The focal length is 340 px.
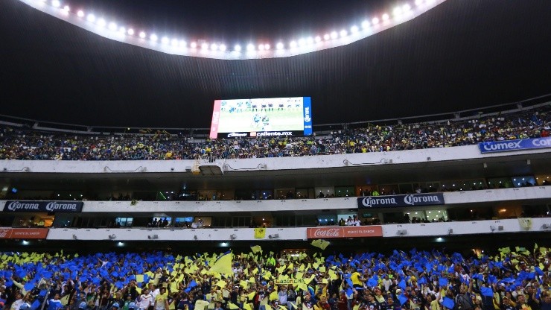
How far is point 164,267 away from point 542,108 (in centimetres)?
3557

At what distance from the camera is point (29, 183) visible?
34125mm

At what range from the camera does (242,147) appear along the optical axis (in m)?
34.3

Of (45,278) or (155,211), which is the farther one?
(155,211)

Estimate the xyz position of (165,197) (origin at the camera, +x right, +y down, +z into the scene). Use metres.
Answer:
(-11.22, 4.37, 34.97)

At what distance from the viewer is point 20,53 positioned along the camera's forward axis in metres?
30.6

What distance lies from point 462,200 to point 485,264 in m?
11.7

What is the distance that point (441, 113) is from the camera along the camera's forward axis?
3669 centimetres

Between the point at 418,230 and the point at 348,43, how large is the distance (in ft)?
54.2

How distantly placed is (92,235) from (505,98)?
1615 inches

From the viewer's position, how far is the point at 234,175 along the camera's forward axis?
101 ft

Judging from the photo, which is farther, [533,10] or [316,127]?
[316,127]

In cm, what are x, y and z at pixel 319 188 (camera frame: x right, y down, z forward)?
(438, 340, 3441)

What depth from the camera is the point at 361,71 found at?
31938 millimetres

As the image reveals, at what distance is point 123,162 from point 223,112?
34.3ft

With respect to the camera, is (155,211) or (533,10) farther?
(155,211)

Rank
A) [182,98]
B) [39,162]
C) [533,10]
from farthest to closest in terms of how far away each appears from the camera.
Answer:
[182,98] → [39,162] → [533,10]

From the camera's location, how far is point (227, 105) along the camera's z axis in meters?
34.8

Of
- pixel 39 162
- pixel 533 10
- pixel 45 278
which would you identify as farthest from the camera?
pixel 39 162

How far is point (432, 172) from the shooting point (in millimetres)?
29703

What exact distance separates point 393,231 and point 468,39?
16691 millimetres

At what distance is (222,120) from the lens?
33.9 metres

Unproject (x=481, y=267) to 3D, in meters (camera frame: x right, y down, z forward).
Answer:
(9.68, 5.27, 16.09)
